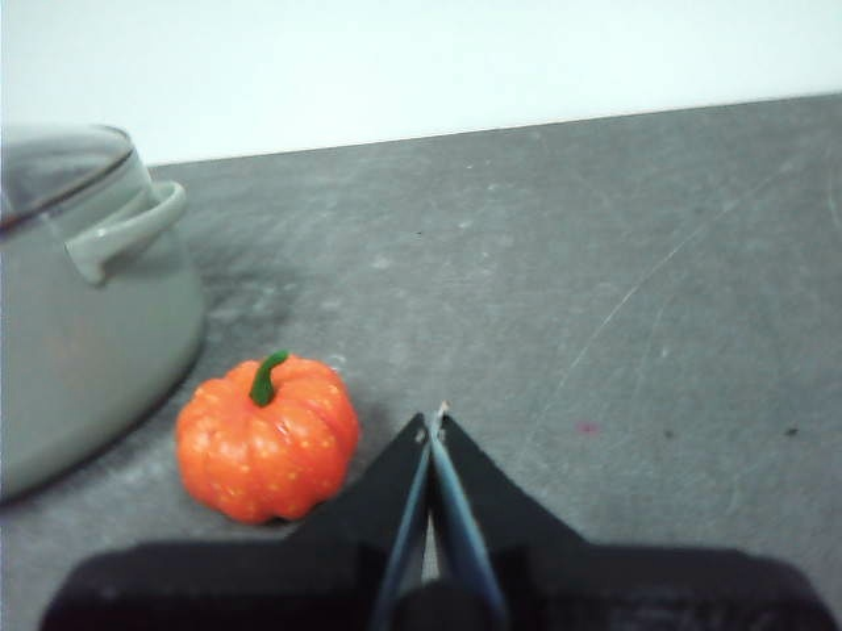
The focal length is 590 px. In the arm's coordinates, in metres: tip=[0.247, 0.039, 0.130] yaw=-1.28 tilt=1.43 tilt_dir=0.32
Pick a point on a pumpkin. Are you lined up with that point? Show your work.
Pumpkin: pixel (267, 441)
Where the gripper would land if lowered straight down: below the image
Gap right in the image ≈ -0.081 m
Gap up in the image ≈ 0.090 m
Image right, in the arm's axes = (cos(yaw), sin(yaw)) = (cos(-1.28), sin(-1.28)) = (0.287, -0.958)
Image up, in the arm's axes = (-sin(yaw), cos(yaw)) = (0.958, 0.287)
Move = gap right · image right + gap up · image up = -0.081 · (0.287, -0.958) + 0.090 · (0.958, 0.287) = (0.063, 0.103) m
New position = tip + move = (0.247, 0.039) + (0.063, 0.103) = (0.310, 0.142) m
Length of the move = √(0.063² + 0.103²) = 0.121 m
Lined up (within 0.02 m)? 0.121 ≥ 0.02, so no
